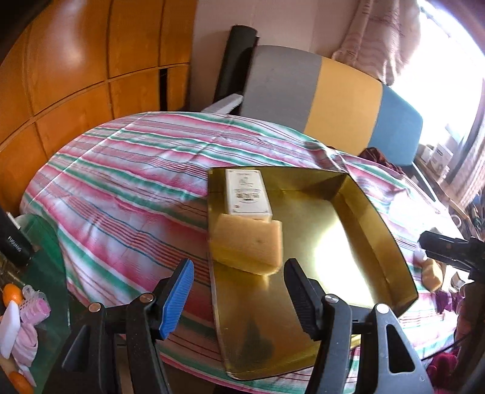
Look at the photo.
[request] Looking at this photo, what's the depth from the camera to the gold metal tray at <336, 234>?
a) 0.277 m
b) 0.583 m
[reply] a
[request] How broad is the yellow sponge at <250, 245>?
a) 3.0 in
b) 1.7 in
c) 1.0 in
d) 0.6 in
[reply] a
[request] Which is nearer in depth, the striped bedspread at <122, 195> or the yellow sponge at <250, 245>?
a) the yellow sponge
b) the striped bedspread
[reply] a
